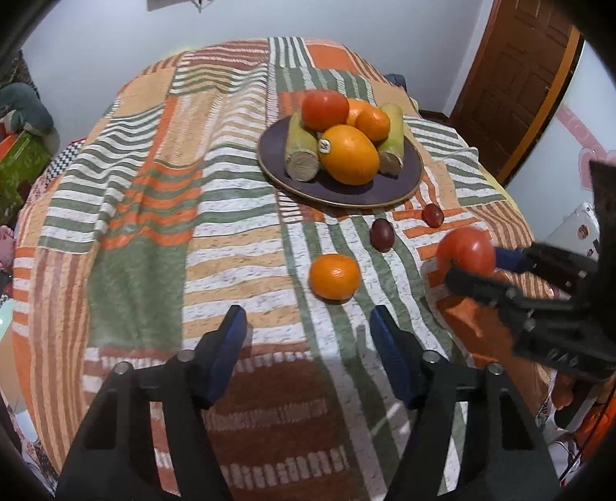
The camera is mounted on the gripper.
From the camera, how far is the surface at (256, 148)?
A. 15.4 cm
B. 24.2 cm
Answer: B
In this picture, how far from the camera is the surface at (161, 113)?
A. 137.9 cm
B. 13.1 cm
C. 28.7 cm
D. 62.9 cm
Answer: C
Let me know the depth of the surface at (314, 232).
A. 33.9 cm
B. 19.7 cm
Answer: B
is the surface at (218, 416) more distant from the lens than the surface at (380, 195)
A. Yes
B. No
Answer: B
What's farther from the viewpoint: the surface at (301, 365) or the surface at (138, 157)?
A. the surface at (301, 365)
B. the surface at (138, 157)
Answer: B
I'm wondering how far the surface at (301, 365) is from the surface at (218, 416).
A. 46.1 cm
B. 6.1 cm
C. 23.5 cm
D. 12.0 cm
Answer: B
